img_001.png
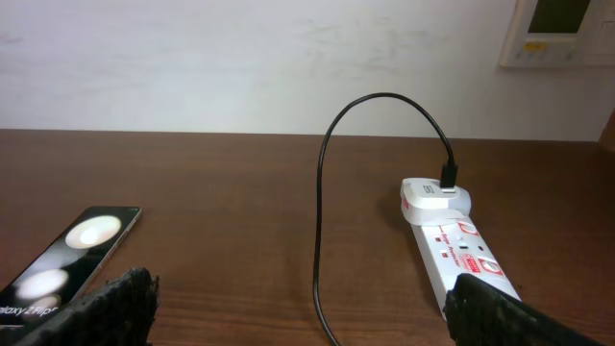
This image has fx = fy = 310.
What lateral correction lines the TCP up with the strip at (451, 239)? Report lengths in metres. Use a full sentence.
The TCP must translate sideways to align with the strip at (451, 239), by 0.151 meters right.

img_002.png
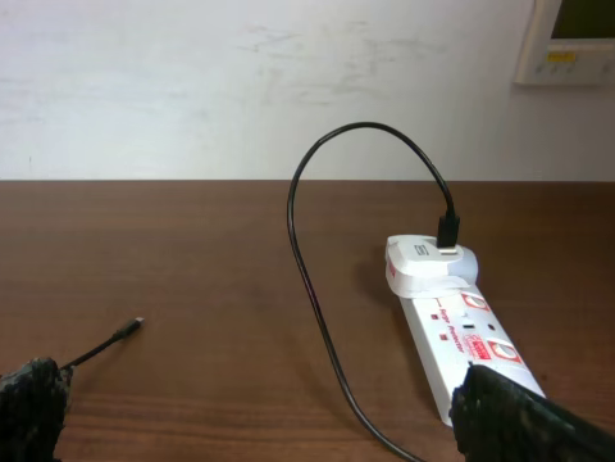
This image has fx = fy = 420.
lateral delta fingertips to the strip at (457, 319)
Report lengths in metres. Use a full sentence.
The horizontal offset in the image from the tool tip to the strip at (457, 319) is 0.147 meters right.

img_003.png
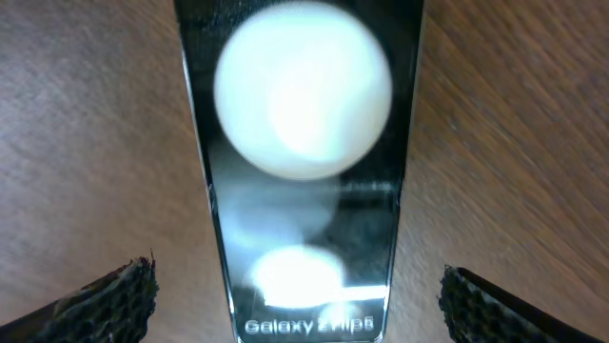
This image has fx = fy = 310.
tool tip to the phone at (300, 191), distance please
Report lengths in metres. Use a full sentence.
Distance from the claw tips to the phone at (300, 191) is estimated at 0.033 meters.

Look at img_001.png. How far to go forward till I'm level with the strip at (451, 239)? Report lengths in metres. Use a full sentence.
The strip at (451, 239) lies ahead of the gripper tips, along the gripper axis, by 0.193 meters.

